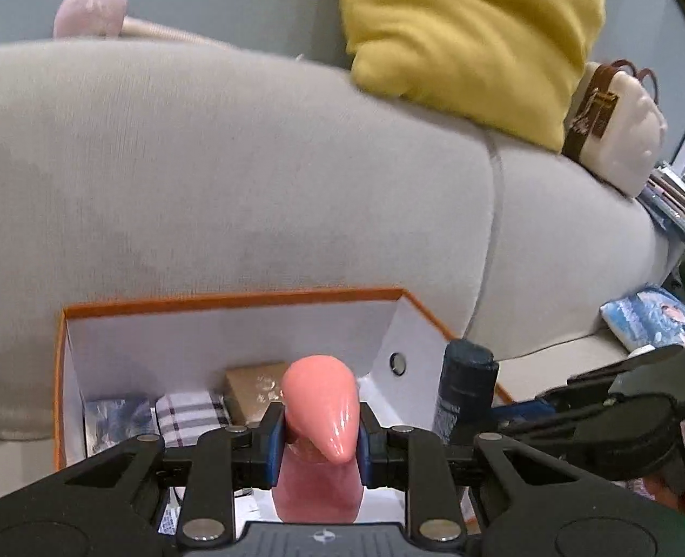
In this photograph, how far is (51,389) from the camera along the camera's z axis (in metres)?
0.25

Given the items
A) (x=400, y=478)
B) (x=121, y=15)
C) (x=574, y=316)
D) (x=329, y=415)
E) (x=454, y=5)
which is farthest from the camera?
(x=574, y=316)

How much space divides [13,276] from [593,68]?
89.4 centimetres

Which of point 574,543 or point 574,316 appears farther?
point 574,316

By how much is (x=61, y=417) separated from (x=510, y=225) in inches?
19.51

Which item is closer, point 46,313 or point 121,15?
point 46,313

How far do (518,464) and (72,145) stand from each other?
0.29 meters

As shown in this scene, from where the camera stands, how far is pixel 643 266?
2.533 ft

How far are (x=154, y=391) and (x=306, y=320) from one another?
141 mm

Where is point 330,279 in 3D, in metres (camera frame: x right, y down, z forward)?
(-0.011, 0.001, 0.356)

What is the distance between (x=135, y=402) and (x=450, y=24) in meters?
0.47

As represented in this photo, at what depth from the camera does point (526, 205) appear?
48.9 cm

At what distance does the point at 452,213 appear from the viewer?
0.42 m

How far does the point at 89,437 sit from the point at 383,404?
0.913 feet

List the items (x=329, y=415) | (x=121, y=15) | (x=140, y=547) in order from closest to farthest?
1. (x=140, y=547)
2. (x=329, y=415)
3. (x=121, y=15)

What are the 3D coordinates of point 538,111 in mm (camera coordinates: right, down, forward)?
(266, -230, 472)

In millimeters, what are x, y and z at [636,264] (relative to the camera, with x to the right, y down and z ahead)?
(665, -48, 741)

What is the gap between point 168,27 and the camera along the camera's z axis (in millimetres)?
351

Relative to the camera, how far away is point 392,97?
1.233 feet

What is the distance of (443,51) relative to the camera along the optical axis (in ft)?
1.16

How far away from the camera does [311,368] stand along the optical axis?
0.14 m

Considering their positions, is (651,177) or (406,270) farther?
(651,177)

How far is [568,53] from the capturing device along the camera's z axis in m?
0.44
